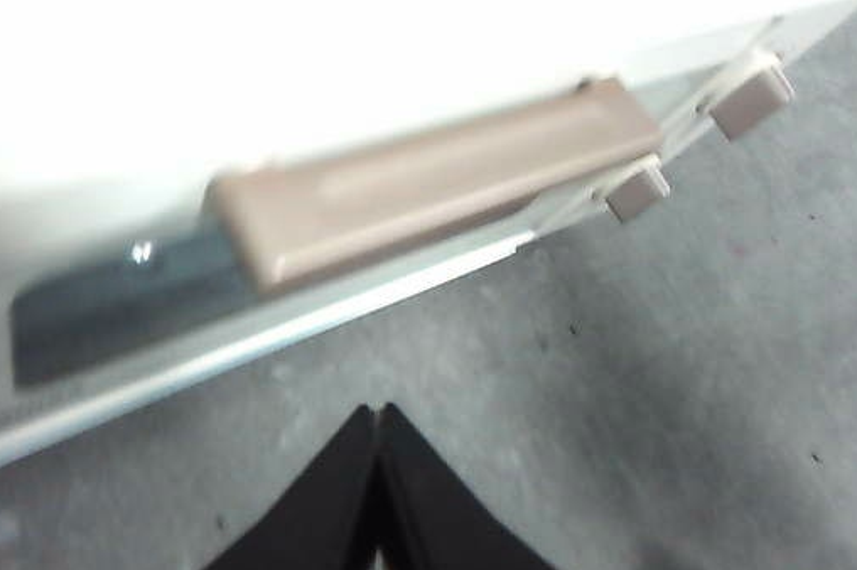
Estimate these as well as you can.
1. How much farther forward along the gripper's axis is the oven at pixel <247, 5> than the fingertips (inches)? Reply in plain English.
Looking down the gripper's axis, the fingertips are behind the oven at pixel <247, 5> by 2.7 inches.
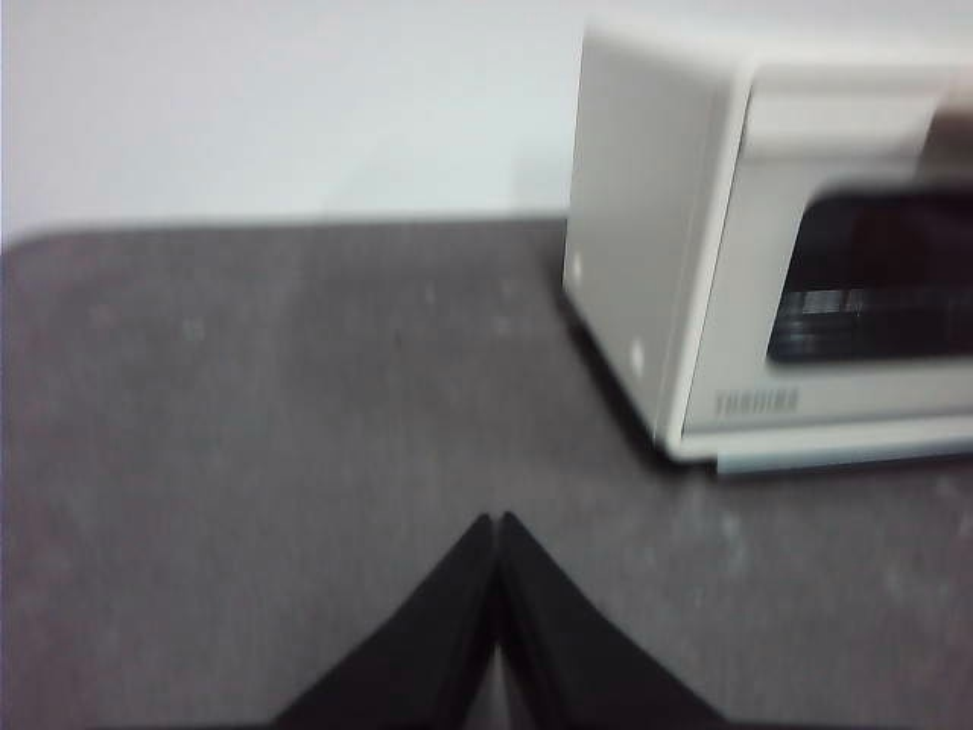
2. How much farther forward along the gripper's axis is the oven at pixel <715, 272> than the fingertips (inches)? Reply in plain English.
Looking down the gripper's axis, the fingertips are behind the oven at pixel <715, 272> by 6.8 inches.
